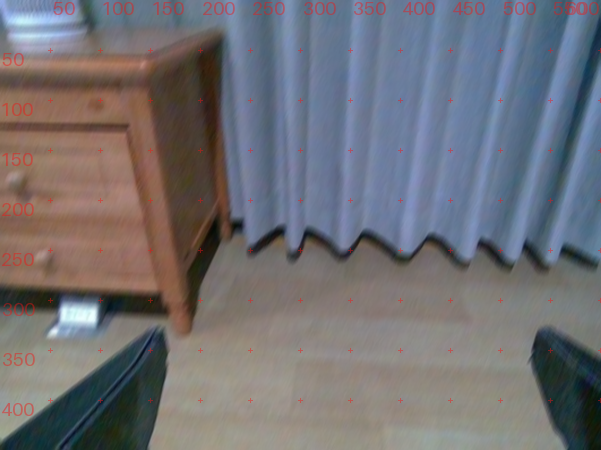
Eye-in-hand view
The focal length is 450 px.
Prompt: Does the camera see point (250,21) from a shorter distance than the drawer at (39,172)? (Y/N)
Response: N.

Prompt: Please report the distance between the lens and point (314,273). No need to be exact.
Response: I'd estimate 104cm.

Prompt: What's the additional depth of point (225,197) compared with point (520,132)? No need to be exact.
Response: Just about 18cm.

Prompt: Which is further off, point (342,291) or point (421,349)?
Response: Farther: point (342,291)

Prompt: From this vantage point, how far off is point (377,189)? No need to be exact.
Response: The depth is 103cm.

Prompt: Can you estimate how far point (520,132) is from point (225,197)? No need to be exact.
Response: The distance is about 66cm.

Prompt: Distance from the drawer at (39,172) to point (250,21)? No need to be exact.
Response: The distance is about 45cm.

